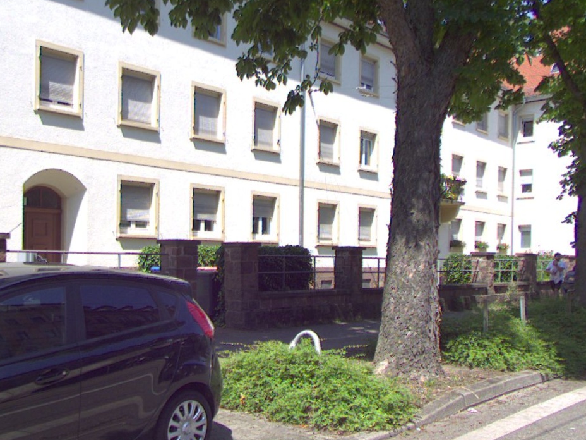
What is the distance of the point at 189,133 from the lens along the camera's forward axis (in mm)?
18877

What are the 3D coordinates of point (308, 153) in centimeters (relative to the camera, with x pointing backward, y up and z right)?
(-2353, 230, 48)

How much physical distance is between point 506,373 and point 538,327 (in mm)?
2143

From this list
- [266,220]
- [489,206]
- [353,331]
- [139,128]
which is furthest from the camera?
[489,206]

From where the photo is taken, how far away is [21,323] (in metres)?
4.33

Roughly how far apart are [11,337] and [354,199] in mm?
22011

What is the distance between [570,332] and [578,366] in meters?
1.49

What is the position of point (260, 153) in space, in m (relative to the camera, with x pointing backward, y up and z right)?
(-21.46, 2.14, -1.14)

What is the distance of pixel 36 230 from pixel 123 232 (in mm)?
2454

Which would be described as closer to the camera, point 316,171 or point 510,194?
point 316,171

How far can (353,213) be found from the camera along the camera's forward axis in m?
25.7

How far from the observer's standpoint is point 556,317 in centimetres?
1135

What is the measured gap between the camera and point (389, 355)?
7.98m

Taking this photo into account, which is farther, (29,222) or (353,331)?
(29,222)

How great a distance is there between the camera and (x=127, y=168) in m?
17.0

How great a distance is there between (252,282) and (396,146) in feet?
14.7

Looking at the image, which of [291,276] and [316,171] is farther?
[316,171]

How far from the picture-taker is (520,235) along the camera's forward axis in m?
38.2

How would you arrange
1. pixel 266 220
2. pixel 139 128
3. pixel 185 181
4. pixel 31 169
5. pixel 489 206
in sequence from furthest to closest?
1. pixel 489 206
2. pixel 266 220
3. pixel 185 181
4. pixel 139 128
5. pixel 31 169

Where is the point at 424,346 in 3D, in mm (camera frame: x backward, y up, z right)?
(-7963, -1472, 1551)

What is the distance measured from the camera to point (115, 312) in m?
4.77

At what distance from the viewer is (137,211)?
688 inches

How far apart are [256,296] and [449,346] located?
402cm
